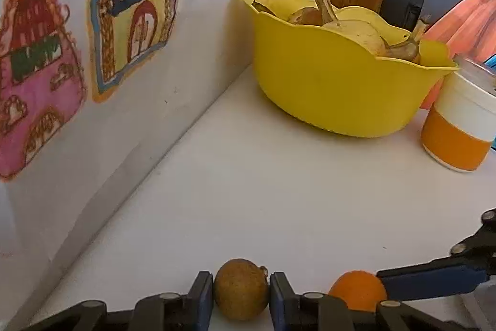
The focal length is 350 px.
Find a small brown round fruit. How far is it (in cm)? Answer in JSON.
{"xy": [241, 288], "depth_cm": 14.8}
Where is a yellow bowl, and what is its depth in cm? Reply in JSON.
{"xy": [333, 89], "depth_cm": 26.0}
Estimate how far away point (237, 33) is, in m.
0.31
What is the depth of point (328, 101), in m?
0.27
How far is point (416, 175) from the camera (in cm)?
28.9
